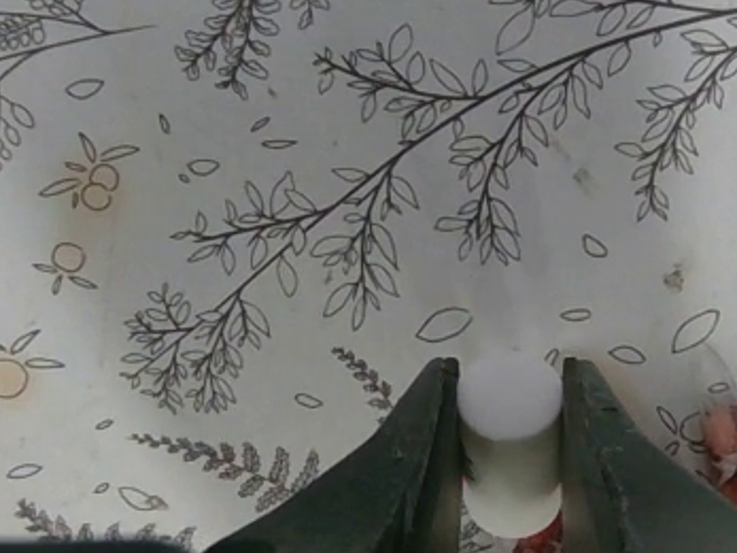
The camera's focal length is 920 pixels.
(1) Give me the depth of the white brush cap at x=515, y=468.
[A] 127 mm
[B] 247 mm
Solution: [A]
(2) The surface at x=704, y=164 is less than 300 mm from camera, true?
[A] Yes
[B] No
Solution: [A]
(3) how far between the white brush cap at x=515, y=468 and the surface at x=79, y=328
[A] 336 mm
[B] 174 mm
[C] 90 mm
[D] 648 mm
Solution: [C]
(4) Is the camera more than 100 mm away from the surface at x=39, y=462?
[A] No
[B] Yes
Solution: [B]
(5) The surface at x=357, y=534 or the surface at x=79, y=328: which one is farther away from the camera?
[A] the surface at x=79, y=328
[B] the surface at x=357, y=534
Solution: [A]
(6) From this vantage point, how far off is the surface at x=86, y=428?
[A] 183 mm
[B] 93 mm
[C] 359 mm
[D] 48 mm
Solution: [A]
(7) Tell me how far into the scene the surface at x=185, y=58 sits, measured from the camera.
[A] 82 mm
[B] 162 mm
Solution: [B]
